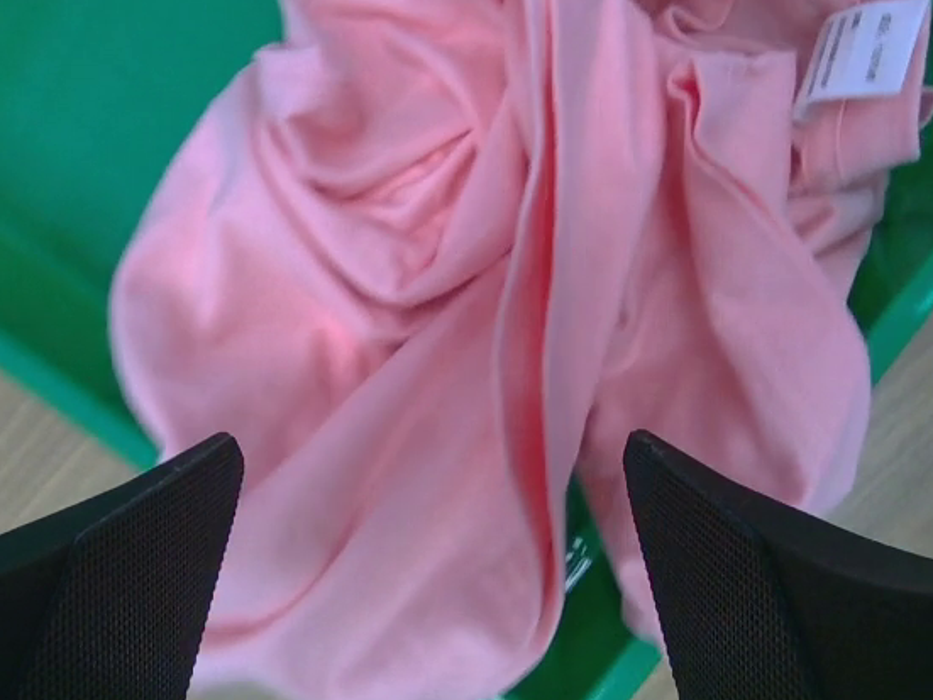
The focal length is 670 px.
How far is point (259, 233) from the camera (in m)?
0.195
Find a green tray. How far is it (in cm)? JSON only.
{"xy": [61, 136], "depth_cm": 25.9}
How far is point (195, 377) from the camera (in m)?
0.201
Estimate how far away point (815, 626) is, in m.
0.070
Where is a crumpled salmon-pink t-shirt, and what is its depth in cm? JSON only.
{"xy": [483, 339], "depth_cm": 19.3}
